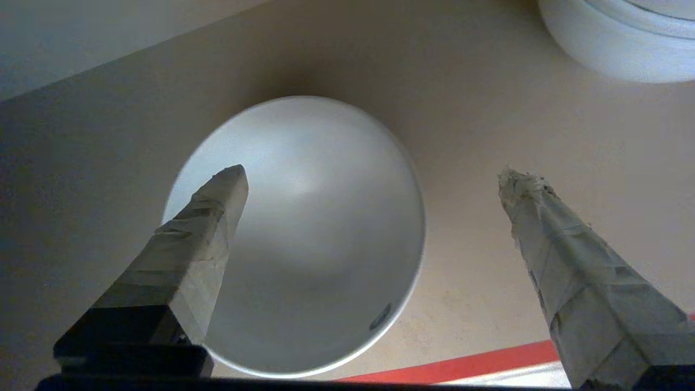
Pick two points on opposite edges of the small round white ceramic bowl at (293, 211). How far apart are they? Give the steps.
Physical span ≈ 12.5 cm
Endpoints: (257, 104), (345, 363)
Span in the image = sqrt((345 - 257)^2 + (363 - 104)^2) = 274 px
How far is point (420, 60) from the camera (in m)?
0.23
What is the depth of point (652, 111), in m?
0.19
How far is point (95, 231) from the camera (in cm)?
24.9
